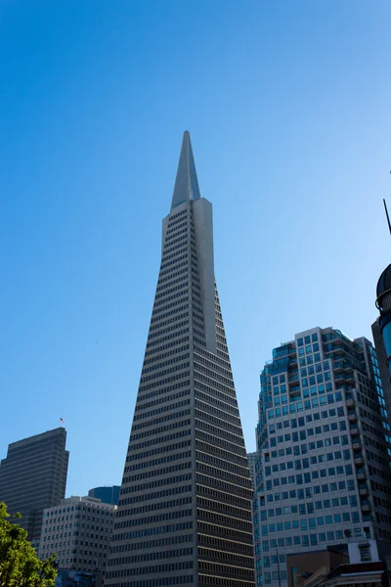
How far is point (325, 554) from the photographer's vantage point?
70.6 m

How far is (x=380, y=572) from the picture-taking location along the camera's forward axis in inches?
1752

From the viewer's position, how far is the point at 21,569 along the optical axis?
5538cm

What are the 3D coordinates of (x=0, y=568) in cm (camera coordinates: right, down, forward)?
(-1751, 2471, 5406)

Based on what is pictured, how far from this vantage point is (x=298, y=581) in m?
75.4

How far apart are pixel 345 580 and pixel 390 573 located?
344 centimetres

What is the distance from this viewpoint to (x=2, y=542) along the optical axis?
54500mm

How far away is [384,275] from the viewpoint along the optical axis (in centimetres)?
5566

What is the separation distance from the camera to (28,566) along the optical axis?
55.8m

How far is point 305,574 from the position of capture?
72.2 m

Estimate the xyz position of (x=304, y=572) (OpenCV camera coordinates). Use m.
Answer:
(13.22, 33.84, 73.00)

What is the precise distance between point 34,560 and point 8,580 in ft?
9.94

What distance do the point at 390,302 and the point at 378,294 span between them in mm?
2001

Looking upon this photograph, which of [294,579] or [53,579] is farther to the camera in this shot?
[294,579]

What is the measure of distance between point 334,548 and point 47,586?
36.8 m

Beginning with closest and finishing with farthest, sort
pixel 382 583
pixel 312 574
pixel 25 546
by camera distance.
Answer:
1. pixel 382 583
2. pixel 25 546
3. pixel 312 574

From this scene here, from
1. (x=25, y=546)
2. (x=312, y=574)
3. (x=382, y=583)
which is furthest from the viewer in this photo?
(x=312, y=574)

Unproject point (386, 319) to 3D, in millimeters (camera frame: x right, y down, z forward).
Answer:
(16962, 2299, 53438)

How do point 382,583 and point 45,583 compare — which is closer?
point 382,583

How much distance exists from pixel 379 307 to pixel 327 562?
3253 cm

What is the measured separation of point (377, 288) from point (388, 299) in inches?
113

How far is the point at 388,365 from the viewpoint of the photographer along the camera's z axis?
51.9 metres
